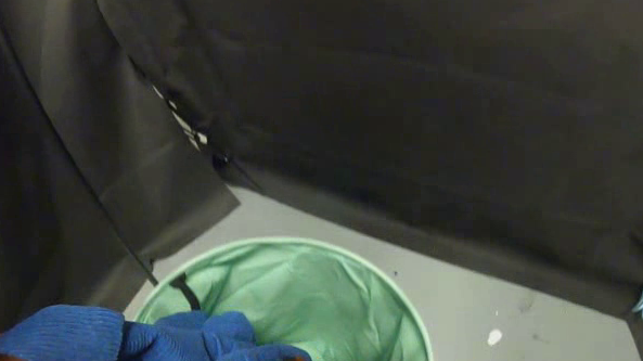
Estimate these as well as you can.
Tell me how much more distant the floor at x=525, y=320 is than the surface at x=283, y=7. In inches, please. Round it. Answer in JSON. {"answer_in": 9}
Tell me how much more distant the surface at x=531, y=345 is than the surface at x=29, y=79. In inches, please. Round it. Answer in JSON. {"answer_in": 8}
How far is the floor at x=525, y=320 away from the surface at x=437, y=176 (inches)? Round it. Answer in JSON. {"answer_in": 23}
How far is the surface at x=437, y=176 from where the picture was taken (inches)? Round it. Answer in JSON. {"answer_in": 30}
What is the distance between the camera and the surface at x=487, y=203 (inches)? Round it. Answer in JSON. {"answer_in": 30}
For this image, determine the depth of the surface at x=223, y=112. In inches, please. Round it. Answer in JSON. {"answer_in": 33}
